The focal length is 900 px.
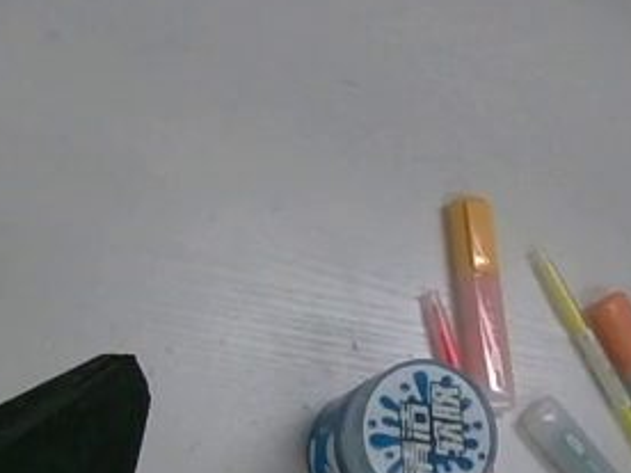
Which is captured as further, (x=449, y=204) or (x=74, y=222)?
(x=449, y=204)

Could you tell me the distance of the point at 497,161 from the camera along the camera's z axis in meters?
0.505

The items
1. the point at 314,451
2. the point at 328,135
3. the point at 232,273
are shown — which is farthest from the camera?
the point at 328,135

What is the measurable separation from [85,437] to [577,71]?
478 mm

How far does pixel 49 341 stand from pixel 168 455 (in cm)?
7.1

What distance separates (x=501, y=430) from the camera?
448 mm

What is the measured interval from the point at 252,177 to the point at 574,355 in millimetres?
198

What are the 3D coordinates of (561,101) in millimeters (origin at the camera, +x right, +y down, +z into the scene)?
(150, -83, 535)

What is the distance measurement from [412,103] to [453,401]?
7.59 inches

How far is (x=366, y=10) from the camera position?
1.682 ft

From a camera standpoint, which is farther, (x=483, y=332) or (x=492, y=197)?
(x=492, y=197)

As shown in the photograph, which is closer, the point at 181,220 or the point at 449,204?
the point at 181,220

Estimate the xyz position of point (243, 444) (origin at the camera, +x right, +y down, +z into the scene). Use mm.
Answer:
(-32, 94, 409)

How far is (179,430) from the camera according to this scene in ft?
1.323

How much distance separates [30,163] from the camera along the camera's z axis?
0.426 meters

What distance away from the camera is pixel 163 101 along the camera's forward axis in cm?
45.6

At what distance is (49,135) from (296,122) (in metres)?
0.119

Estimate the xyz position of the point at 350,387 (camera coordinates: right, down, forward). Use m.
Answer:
(0.018, 0.073, 0.433)

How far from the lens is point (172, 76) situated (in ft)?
1.518

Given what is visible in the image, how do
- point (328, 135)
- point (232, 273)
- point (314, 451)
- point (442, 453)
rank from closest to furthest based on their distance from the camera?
point (442, 453) → point (314, 451) → point (232, 273) → point (328, 135)

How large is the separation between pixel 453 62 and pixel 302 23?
0.297ft

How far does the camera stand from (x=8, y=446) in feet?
0.358

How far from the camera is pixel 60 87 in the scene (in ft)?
1.452
